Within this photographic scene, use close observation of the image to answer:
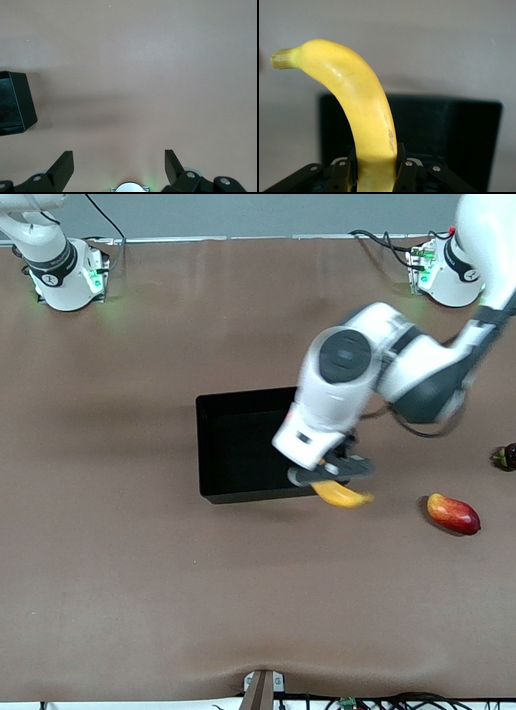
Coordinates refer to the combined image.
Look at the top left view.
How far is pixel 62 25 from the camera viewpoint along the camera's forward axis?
621mm

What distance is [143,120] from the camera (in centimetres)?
68.7

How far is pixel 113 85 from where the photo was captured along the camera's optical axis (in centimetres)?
66.2

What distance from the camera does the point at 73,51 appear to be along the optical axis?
63.9cm

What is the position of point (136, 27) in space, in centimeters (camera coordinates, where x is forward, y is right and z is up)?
(61.9, 2.7, 27.6)

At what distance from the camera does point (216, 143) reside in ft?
2.301

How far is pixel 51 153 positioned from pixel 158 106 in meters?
0.543

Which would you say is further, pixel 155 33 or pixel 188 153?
pixel 188 153

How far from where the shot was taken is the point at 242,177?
28.74 inches

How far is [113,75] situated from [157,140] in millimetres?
351

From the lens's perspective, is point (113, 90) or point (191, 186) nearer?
point (191, 186)

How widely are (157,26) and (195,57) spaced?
201mm

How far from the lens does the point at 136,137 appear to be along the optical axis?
2.303 ft

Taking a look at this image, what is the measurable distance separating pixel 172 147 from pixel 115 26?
58.3cm

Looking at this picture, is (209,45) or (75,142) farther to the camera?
(75,142)

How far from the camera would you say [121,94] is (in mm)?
669

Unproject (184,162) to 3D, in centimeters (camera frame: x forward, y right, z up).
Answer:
(72.1, 25.5, -31.1)
